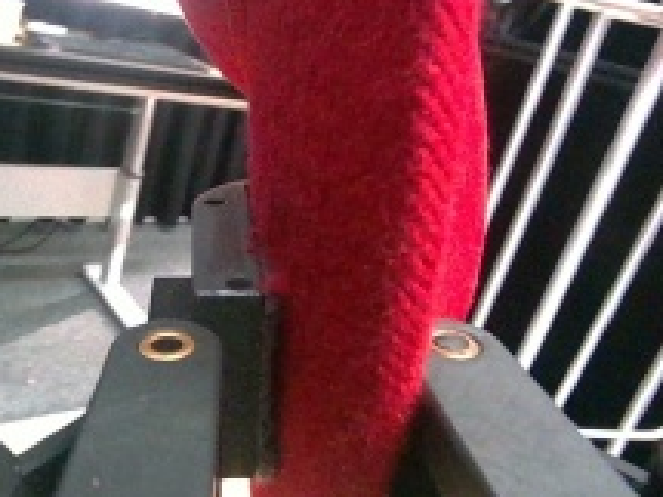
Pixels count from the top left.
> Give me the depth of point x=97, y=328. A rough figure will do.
I'd estimate 177 centimetres.
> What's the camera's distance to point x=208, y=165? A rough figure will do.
Its depth is about 256 centimetres.
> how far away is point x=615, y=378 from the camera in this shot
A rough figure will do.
That's 142 centimetres.
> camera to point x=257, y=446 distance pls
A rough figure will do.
It's about 8 centimetres away.
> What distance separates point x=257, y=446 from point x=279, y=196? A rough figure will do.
Close to 3 centimetres.
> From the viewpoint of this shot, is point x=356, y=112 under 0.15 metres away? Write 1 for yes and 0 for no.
1
